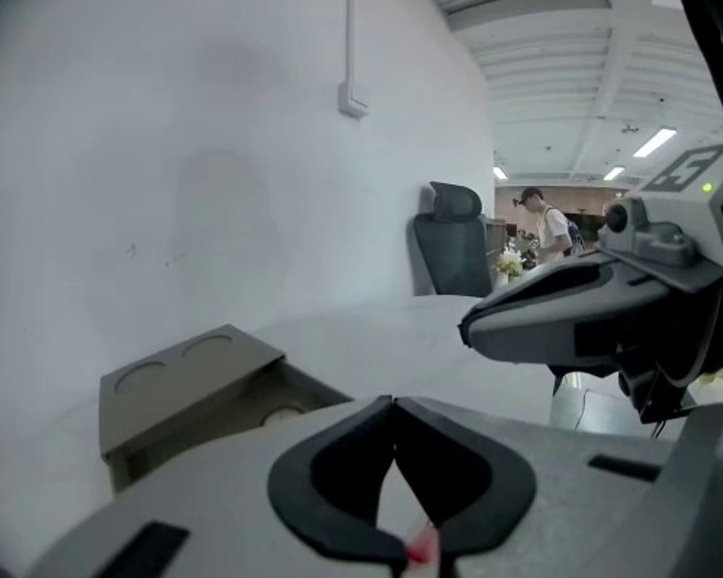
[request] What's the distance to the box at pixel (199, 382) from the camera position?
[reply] 8.5 in
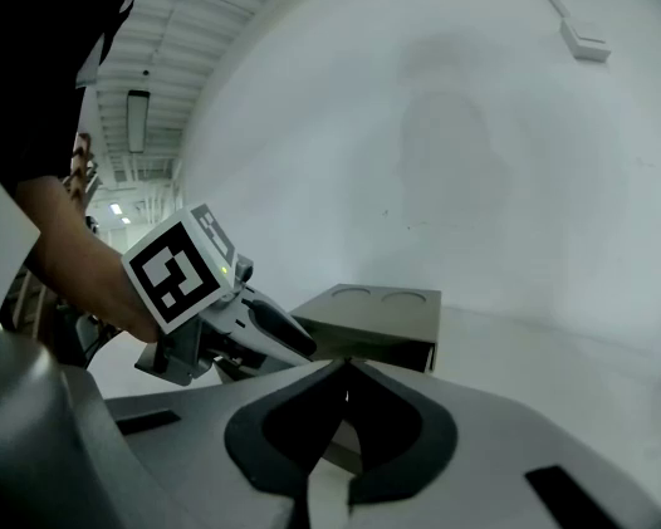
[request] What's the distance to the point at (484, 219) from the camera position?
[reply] 10.9 in
